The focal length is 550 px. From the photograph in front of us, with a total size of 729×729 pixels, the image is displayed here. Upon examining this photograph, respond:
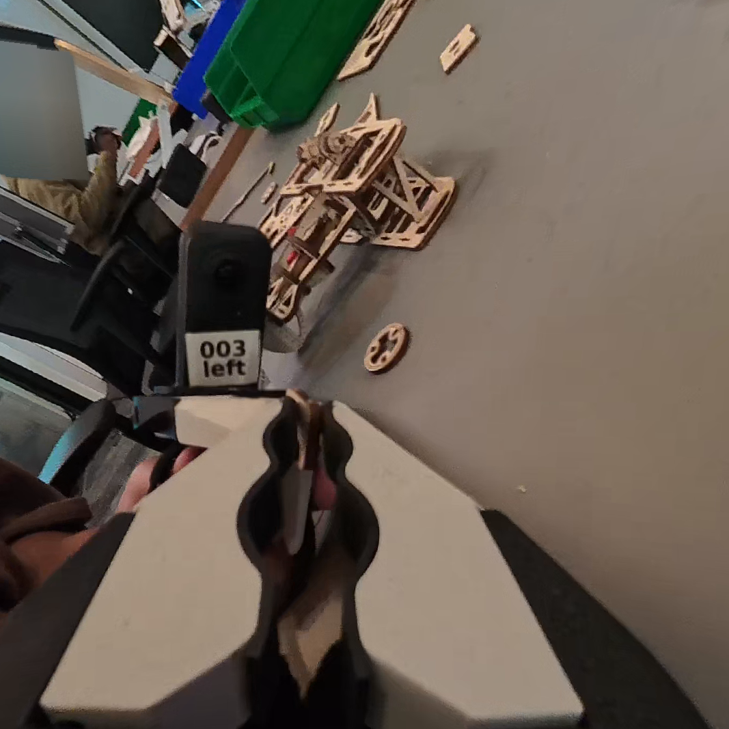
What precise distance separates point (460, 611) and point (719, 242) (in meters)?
0.14

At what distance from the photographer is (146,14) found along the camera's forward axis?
3.57 metres

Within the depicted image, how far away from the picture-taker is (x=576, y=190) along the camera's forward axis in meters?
0.23

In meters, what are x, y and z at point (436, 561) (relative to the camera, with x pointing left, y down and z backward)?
(-0.011, 0.031, -0.082)

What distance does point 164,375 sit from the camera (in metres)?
1.44

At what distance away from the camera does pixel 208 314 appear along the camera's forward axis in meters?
0.28

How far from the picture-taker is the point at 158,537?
3.27 inches

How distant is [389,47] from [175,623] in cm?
56.3

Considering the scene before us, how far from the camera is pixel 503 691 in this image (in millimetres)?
62

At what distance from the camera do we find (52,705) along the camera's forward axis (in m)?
0.06

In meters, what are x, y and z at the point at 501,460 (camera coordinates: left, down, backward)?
(-0.043, 0.033, -0.178)

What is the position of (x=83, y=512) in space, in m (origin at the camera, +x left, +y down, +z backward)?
(0.219, 0.116, -0.393)

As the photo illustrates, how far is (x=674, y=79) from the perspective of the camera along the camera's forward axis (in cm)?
22.3

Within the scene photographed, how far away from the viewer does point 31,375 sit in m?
0.77
